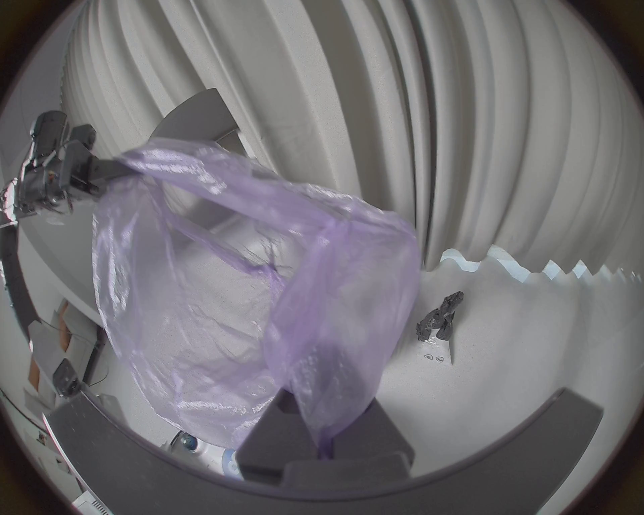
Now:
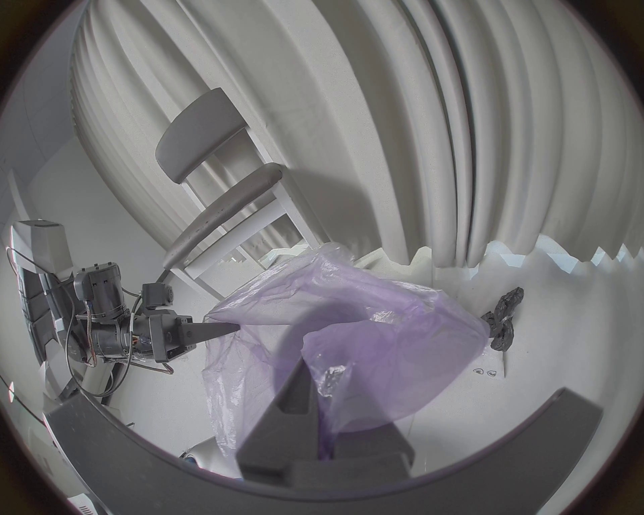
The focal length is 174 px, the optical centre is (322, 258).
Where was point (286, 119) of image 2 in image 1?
[279, 134]
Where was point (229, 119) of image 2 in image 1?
[222, 120]
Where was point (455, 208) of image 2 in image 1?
[415, 223]
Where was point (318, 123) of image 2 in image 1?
[306, 140]
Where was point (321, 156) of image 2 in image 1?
[306, 169]
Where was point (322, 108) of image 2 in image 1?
[311, 126]
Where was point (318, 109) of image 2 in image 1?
[308, 128]
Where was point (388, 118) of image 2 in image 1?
[366, 145]
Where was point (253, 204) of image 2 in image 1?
hidden
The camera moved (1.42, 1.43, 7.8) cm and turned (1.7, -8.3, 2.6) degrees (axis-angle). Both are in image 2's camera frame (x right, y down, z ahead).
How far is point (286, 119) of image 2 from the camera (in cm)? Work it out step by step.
Match in image 1: (279, 134)
Lens distortion: too large to triangulate
Depth ≈ 33.7 cm
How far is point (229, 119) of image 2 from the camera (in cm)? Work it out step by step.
Match in image 1: (222, 120)
Lens distortion: too large to triangulate
Depth ≈ 46.9 cm
